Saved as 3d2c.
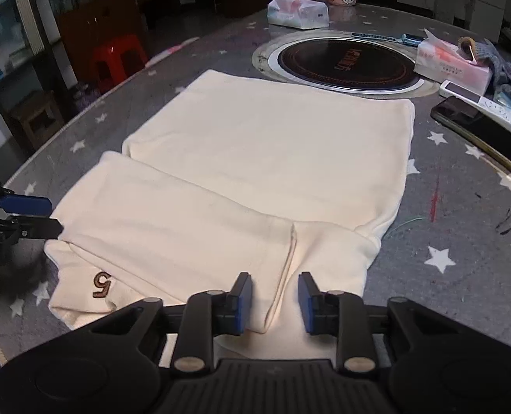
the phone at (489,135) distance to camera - 24.4 cm.
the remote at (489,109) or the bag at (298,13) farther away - The bag.
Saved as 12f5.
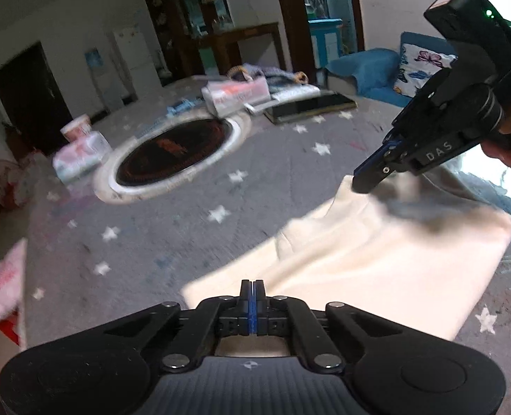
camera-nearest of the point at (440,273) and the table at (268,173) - The point at (440,273).
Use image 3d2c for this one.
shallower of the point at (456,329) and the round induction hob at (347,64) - The point at (456,329).
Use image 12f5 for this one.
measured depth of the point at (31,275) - 27.4 cm.
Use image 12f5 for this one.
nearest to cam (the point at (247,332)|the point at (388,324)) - The point at (388,324).
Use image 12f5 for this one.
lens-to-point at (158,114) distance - 64.2 cm.
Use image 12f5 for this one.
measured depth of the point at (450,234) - 17.8 cm.
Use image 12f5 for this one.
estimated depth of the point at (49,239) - 32.9 cm.
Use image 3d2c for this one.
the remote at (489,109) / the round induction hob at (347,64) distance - 23.0 cm.
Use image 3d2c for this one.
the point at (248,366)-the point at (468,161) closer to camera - The point at (248,366).
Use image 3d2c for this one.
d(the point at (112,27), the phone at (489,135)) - 231.8 cm.
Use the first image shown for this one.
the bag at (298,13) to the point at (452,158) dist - 46.1 cm.
